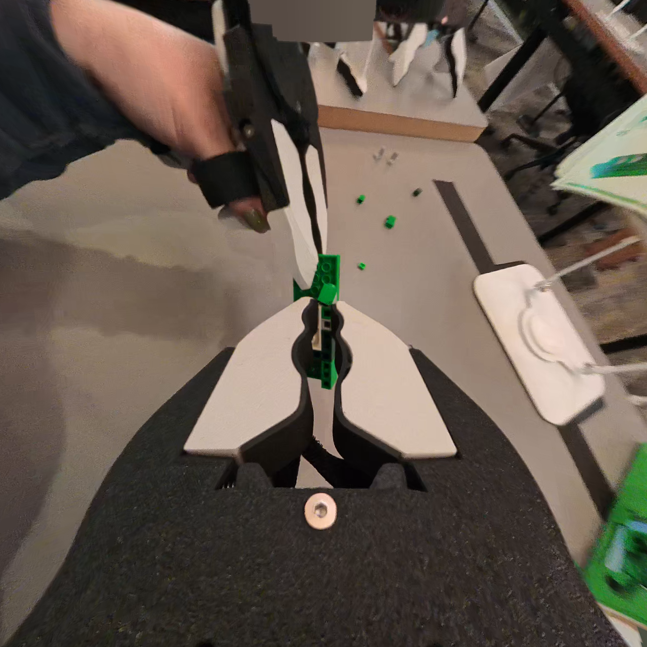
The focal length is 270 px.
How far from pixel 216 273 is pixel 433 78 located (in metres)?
0.588

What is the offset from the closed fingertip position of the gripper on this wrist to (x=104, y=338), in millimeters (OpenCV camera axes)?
(-184, 22, 85)

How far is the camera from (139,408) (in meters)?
0.219

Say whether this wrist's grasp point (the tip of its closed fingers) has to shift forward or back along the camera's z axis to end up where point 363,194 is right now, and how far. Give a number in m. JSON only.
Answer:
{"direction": "forward", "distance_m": 0.251}

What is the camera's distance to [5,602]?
164 millimetres

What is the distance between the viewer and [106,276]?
24.5cm

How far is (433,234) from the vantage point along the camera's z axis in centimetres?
41.5

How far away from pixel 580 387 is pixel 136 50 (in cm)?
58.2

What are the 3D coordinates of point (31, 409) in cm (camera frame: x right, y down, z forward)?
(-21.3, 6.3, 19.8)

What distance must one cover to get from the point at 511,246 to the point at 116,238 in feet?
1.868

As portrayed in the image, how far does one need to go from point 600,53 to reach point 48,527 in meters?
2.175

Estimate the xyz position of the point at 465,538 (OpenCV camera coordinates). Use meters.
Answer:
(0.024, 0.037, 0.046)

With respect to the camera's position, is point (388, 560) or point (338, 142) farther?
point (338, 142)

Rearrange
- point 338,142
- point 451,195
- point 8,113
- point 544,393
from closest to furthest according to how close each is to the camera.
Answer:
point 8,113, point 544,393, point 338,142, point 451,195

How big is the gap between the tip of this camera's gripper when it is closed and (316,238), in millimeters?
62

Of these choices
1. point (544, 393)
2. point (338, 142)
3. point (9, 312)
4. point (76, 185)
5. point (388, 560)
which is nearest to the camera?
point (388, 560)

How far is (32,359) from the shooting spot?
20.7 centimetres

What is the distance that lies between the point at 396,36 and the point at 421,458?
0.727 meters

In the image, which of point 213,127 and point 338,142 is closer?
point 213,127

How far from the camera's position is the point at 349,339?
0.326 feet

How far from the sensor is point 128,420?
8.44 inches

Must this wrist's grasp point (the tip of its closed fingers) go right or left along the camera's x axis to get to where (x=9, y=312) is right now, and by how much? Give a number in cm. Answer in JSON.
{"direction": "left", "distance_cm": 24.6}

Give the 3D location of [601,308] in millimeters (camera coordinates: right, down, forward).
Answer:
(1813, -100, 1771)

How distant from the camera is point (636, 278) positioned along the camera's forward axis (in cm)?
208.1

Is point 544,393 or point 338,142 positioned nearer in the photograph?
point 544,393

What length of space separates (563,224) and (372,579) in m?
2.190

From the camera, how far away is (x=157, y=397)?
22.6 cm
